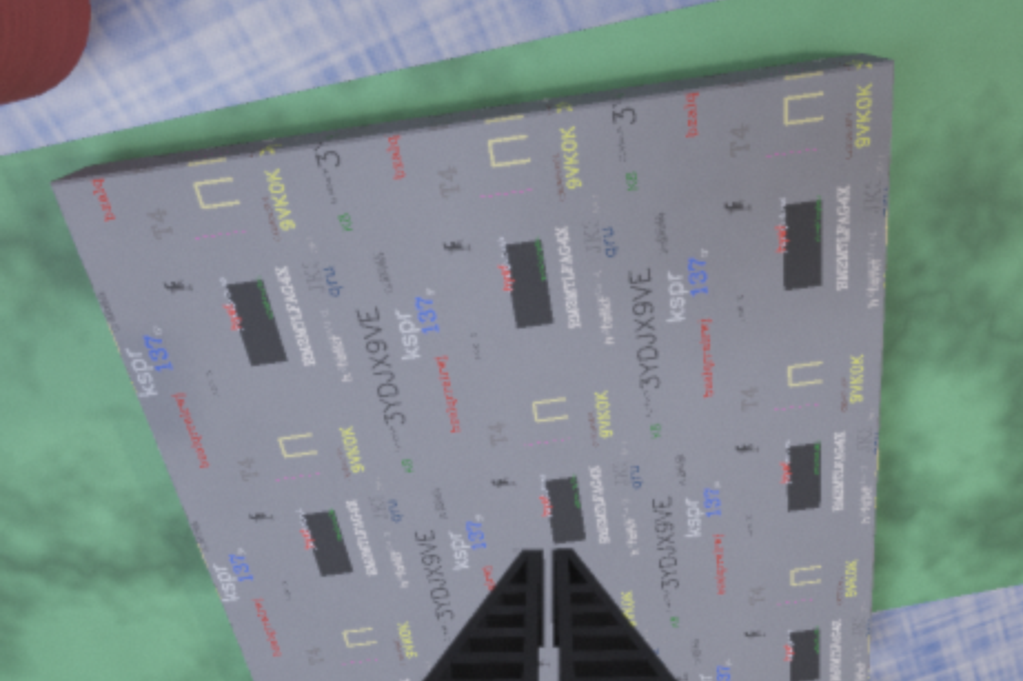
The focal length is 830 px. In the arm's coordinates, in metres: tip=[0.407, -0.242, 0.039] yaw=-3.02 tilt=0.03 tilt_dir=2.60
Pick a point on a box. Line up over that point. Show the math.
Box: at (520, 380)
Going straight down, the gripper lands at: (536, 318)
Gap right in the image ≈ -0.005 m
Gap up in the image ≈ -0.018 m
Image right, in the arm's axes = (cos(yaw), sin(yaw)) = (cos(-3.02), sin(-3.02)) = (-0.993, -0.121)
Image up, in the arm's axes = (-sin(yaw), cos(yaw)) = (0.121, -0.993)
Move = gap right × image right + gap up × image up = -0.005 × (-0.993, -0.121) + (-0.018) × (0.121, -0.993) = (0.003, 0.018) m
Goal = tip + move = (0.407, -0.242) + (0.003, 0.018) = (0.410, -0.224) m
Length of the move = √(0.003² + 0.018²) = 0.018 m
Already lined up (within 0.02 m)? 0.018 < 0.02, so yes
